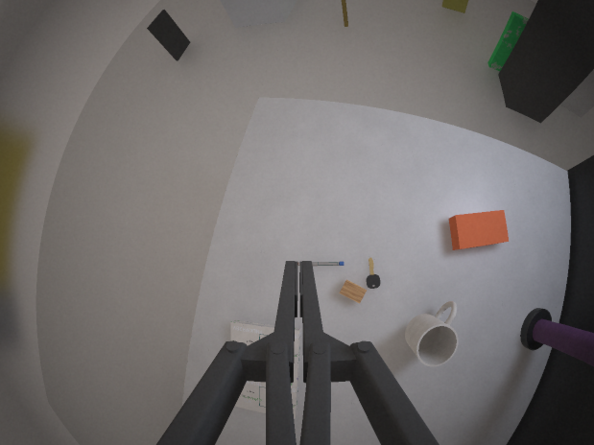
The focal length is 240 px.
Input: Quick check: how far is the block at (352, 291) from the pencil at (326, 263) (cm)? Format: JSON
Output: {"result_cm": 6.7}
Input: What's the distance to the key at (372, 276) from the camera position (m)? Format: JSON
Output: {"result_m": 0.398}
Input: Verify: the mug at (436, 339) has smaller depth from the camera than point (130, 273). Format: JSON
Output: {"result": true}
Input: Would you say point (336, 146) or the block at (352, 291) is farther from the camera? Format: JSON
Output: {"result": "point (336, 146)"}
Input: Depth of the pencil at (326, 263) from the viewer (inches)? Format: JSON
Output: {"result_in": 16.4}
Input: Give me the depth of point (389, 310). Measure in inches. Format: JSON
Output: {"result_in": 15.1}
